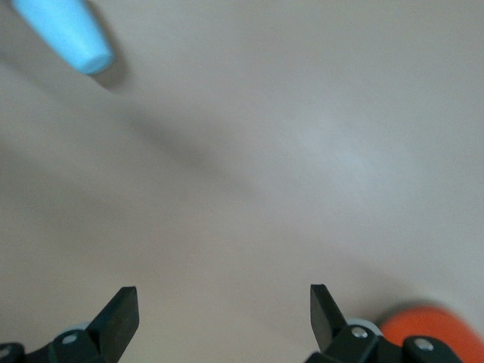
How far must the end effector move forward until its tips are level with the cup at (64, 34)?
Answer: Approximately 8.6 in.
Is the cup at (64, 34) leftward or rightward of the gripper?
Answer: That's left.
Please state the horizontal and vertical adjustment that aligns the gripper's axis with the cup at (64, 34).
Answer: Go 8.1 in left and 8.6 in up.
